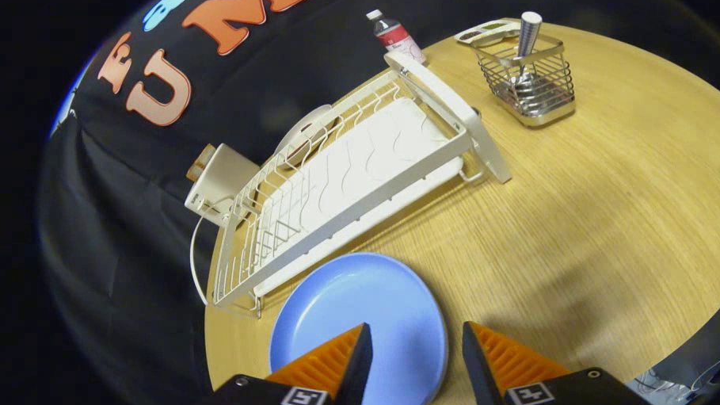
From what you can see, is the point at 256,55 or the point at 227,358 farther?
the point at 256,55

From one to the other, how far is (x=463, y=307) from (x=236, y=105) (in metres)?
0.837

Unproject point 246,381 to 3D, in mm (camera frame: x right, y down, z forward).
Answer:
(-47, 72, 66)

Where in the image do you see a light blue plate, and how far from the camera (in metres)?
[392, 299], 0.190 metres

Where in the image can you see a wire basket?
[529,82]

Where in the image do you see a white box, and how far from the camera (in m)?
[219,181], 0.515 m

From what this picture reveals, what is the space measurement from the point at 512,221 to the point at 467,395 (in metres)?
0.145

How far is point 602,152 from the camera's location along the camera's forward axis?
0.140 metres

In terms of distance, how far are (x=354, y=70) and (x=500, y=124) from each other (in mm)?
572

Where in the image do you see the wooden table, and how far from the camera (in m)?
[594, 227], 0.117 m

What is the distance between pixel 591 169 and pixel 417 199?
0.532ft

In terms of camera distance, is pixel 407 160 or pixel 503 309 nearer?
pixel 503 309

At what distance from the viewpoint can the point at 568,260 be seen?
0.391 ft

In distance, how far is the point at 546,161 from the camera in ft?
0.569

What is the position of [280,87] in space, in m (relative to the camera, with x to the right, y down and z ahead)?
(-0.253, -0.388, 0.676)

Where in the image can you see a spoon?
[527, 37]

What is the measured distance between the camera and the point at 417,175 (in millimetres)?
171

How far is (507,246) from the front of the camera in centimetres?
15.5

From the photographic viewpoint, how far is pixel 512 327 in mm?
118

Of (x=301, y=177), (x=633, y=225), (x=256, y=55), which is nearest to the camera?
(x=633, y=225)

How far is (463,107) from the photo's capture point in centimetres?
14.1

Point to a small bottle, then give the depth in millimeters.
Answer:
(394, 36), 398 millimeters

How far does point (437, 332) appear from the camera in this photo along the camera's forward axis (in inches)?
5.78
